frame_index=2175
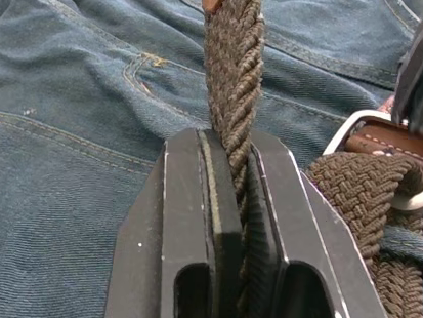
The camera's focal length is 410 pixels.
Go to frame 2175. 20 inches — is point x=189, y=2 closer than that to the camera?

Yes

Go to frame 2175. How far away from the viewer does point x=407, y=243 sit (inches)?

5 inches

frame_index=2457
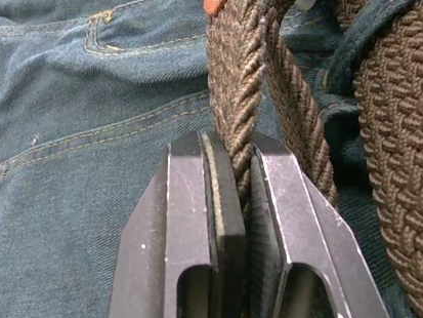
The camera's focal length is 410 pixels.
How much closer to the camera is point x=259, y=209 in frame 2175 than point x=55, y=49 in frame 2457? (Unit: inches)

7 inches

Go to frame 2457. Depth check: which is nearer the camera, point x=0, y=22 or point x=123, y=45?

Point x=123, y=45

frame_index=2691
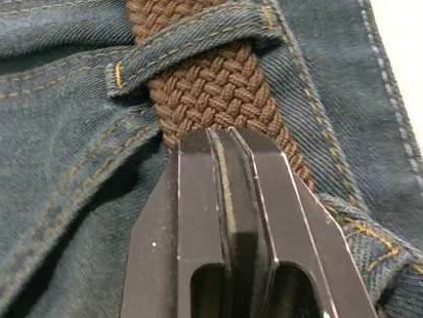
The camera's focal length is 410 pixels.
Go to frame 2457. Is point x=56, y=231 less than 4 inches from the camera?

No

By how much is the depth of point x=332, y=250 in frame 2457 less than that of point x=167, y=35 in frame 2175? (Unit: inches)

8 inches

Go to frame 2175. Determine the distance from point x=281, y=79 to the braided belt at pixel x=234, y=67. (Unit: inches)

7 inches

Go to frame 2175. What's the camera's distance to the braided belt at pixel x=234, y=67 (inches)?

3 inches

